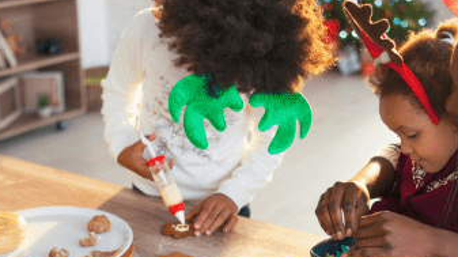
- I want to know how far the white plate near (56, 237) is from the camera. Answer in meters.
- 1.585 meters or so.
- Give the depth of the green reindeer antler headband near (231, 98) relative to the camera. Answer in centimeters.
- I'd estimate 157.7 centimeters.
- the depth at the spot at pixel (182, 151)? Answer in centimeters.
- Around 185.1 centimeters.
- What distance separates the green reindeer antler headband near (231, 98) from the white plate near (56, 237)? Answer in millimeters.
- Around 338 millimeters.
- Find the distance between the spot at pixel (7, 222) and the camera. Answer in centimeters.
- Roughly 153.5 centimeters.
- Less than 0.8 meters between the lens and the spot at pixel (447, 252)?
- No.
